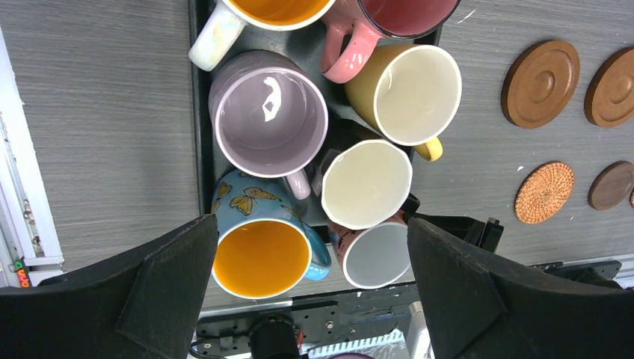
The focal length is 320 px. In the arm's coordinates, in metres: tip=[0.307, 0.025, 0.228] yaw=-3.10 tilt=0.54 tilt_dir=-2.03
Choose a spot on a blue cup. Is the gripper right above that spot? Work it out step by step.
Blue cup: pixel (271, 253)
Going straight down, the gripper lands at: (259, 124)
Gap right in the picture: about -0.005 m (measured parallel to the ground, though from here the point appears right of the landing spot)
Gap up in the picture: about -0.111 m
Picture right, in the arm's axes = (cos(yaw), sin(yaw)) = (cos(-3.10), sin(-3.10)) = (-0.999, -0.042)
Picture up, in the arm's axes = (-sin(yaw), cos(yaw)) = (0.042, -0.999)
Move = gap right * picture right + gap up * picture up = -0.005 * (-0.999, -0.042) + (-0.111) * (0.042, -0.999) = (0.000, 0.111) m
New position = tip + move = (0.307, 0.025) + (0.000, 0.111) = (0.307, 0.136) m
Distance to move = sqrt(0.000^2 + 0.111^2) = 0.111 m
Lined up (within 0.02 m)? 0.111 >= 0.02, so no
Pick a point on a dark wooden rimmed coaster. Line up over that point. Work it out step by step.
Dark wooden rimmed coaster: pixel (542, 76)
Going straight down, the gripper lands at: (259, 124)
Gap right in the picture: about 0.360 m
Gap up in the picture: about 0.038 m
Picture right, in the arm's axes = (cos(yaw), sin(yaw)) = (cos(-3.10), sin(-3.10)) = (-0.999, -0.042)
Picture up, in the arm's axes = (-sin(yaw), cos(yaw)) = (0.042, -0.999)
Move = gap right * picture right + gap up * picture up = 0.360 * (-0.999, -0.042) + 0.038 * (0.042, -0.999) = (-0.358, -0.053) m
New position = tip + move = (0.307, 0.025) + (-0.358, -0.053) = (-0.051, -0.028) m
Distance to move = sqrt((-0.358)^2 + (-0.053)^2) = 0.362 m
Lined up before moving (within 0.02 m)? 0.362 >= 0.02, so no
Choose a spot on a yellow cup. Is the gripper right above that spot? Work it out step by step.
Yellow cup: pixel (404, 93)
Going straight down, the gripper lands at: (259, 124)
Gap right in the picture: about 0.132 m
Gap up in the picture: about 0.033 m
Picture right, in the arm's axes = (cos(yaw), sin(yaw)) = (cos(-3.10), sin(-3.10)) = (-0.999, -0.042)
Picture up, in the arm's axes = (-sin(yaw), cos(yaw)) = (0.042, -0.999)
Move = gap right * picture right + gap up * picture up = 0.132 * (-0.999, -0.042) + 0.033 * (0.042, -0.999) = (-0.130, -0.039) m
New position = tip + move = (0.307, 0.025) + (-0.130, -0.039) = (0.177, -0.014) m
Distance to move = sqrt((-0.130)^2 + (-0.039)^2) = 0.136 m
Lined up (within 0.02 m)? 0.136 >= 0.02, so no
